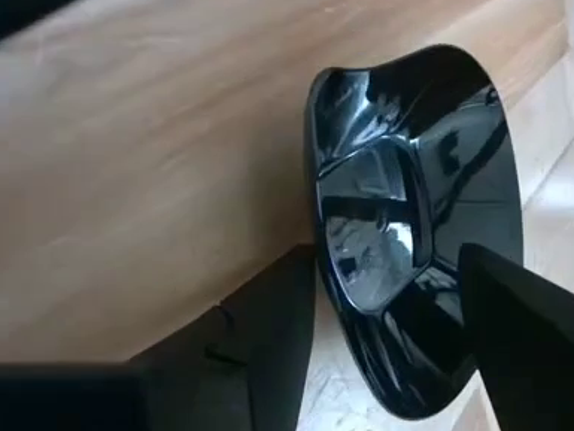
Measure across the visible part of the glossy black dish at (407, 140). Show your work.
Actual size ≈ 8.2 cm
Edges: (395, 62), (442, 406)
Apparent size = √((442 - 395)² + (406 - 62)²) = 347 px
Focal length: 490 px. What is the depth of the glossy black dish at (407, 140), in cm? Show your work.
Depth = focal length · actual size / apparent size = 490 · 8.2 / 347 = 11.6 cm
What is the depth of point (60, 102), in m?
0.075
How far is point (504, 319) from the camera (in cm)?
8.2
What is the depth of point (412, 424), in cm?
15.2
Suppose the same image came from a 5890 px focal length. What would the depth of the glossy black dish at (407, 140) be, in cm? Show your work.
Depth = focal length · actual size / apparent size = 5890 · 8.2 / 347 = 139.2 cm
